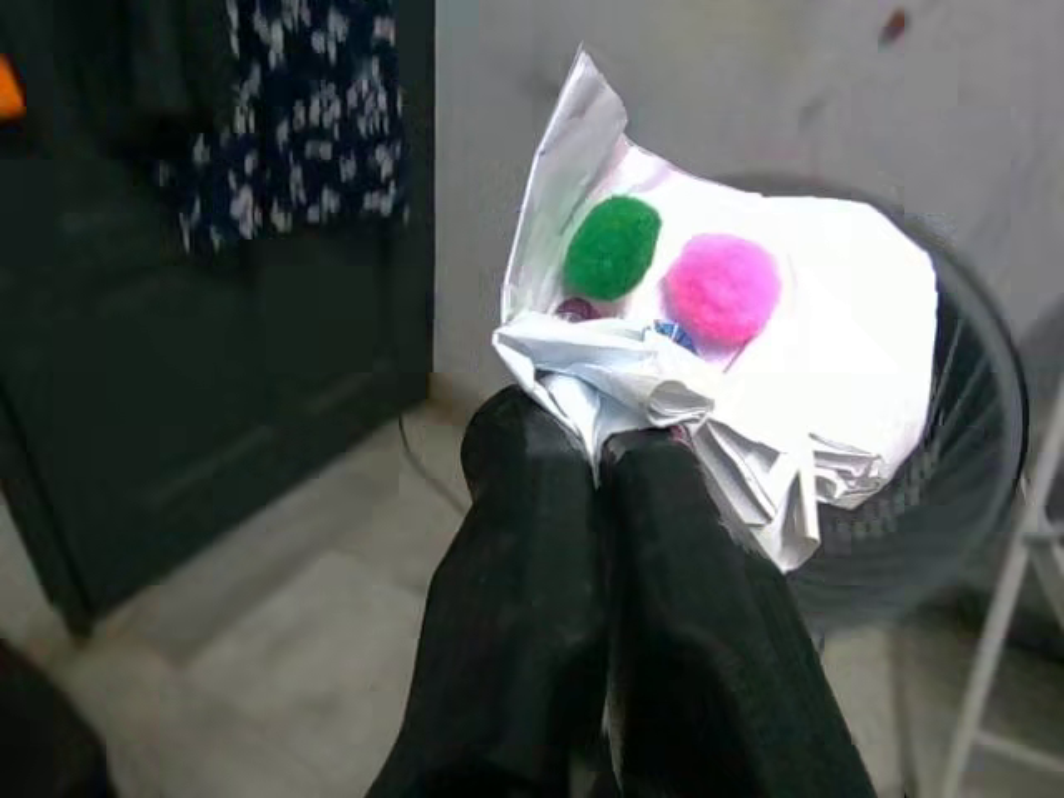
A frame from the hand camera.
Q1. In this wrist photo, which way must the pink pompom at x=722, y=283 be shifted sideways to sit at the horizontal centre?
A1. Left

Q2. Is the green pompom at x=610, y=250 too wide for gripper fingers that max out at 3 centimetres?
A2. No

